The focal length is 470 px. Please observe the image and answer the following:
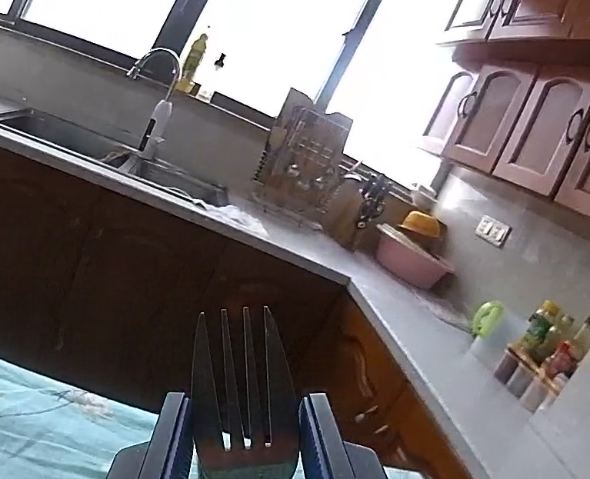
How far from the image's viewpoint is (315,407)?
110 mm

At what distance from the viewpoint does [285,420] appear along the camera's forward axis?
113 millimetres

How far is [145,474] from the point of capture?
82 mm

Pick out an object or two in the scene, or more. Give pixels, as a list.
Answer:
- metal fork [245,377]
- tap [161,115]

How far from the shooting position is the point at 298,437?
111 mm
